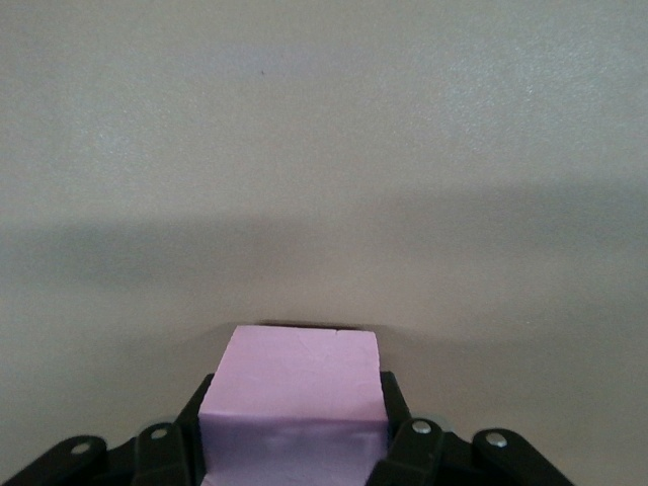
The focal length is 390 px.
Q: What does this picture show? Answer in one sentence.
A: A pale pink block sits between the two black fingers of a gripper, above a plain greyish-beige surface.
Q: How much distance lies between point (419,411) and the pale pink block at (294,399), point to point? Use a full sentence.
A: The distance of point (419,411) from the pale pink block at (294,399) is about 9.0 cm.
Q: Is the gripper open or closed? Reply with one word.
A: Open
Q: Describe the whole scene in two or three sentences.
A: A black gripper with visible screws reaches in from the bottom of the view, with a pinkish-purple block between its fingers. Behind it is a plain greyish-beige surface with soft shadows across it. Nothing else is on the surface apart from a tiny dark speck.
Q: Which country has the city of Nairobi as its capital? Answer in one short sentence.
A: Nairobi is the capital of Kenya.
